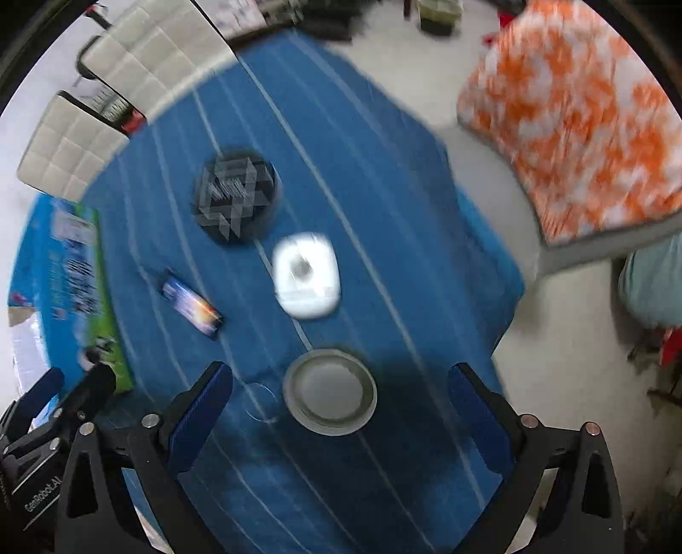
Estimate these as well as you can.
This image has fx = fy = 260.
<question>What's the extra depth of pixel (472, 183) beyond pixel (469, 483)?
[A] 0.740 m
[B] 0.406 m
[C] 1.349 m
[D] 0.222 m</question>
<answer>[D]</answer>
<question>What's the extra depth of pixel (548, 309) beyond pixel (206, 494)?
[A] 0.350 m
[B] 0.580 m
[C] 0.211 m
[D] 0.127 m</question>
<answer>[B]</answer>
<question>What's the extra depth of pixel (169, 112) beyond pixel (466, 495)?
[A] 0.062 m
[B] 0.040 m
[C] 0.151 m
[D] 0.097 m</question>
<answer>[B]</answer>
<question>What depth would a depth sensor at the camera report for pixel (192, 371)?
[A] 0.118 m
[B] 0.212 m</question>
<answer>[B]</answer>
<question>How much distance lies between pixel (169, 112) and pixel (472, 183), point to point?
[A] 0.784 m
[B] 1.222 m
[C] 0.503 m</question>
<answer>[C]</answer>
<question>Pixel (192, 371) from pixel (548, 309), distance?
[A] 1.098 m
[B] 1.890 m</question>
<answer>[A]</answer>
